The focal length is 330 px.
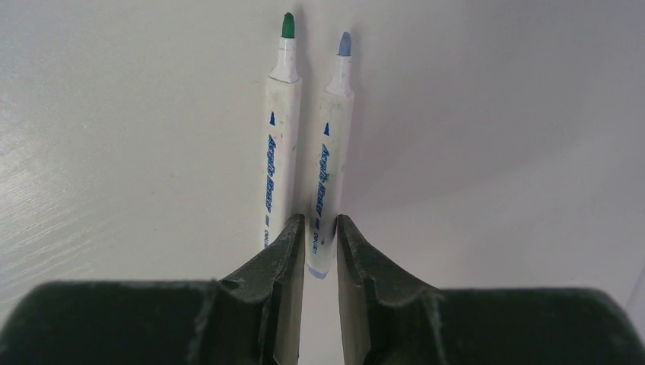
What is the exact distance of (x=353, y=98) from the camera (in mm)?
127

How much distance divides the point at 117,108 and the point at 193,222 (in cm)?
5.2

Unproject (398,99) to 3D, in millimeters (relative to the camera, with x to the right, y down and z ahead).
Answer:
(30, -34, 136)

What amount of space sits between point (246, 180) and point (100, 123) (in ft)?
0.17

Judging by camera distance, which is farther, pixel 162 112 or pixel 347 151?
pixel 347 151

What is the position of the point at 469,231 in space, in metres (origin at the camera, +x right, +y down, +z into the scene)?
(0.088, 0.030, 0.199)

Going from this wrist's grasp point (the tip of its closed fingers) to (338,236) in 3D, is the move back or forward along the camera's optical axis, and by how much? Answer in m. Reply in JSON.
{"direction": "back", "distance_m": 0.024}

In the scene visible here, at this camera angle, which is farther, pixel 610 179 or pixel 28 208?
pixel 610 179

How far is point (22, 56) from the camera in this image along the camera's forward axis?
0.296 ft

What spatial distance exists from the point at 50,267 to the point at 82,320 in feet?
0.41

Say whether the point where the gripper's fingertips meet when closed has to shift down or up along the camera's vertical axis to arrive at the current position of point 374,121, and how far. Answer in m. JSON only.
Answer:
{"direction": "up", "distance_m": 0.043}

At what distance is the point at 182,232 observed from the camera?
13.6cm

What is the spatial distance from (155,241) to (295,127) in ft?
0.25

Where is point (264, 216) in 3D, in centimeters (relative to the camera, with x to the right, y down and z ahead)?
(-2.7, 1.5, 14.5)

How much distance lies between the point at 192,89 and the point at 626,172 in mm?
276

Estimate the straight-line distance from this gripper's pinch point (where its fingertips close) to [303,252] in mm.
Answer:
29

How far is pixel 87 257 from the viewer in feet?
0.42

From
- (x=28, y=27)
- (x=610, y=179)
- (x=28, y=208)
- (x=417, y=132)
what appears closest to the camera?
(x=28, y=27)

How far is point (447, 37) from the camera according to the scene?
0.13m

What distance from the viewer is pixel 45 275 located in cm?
12.7

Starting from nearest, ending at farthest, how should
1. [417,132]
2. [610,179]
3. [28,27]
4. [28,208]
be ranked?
[28,27] < [28,208] < [417,132] < [610,179]

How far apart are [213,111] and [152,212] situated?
48 mm

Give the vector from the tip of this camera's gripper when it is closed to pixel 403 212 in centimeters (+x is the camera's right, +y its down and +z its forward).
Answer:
(4.3, -0.1, 2.2)

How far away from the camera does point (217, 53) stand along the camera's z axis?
105 millimetres

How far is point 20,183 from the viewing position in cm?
10.7

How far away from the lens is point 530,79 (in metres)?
0.15

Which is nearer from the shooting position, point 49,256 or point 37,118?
point 37,118
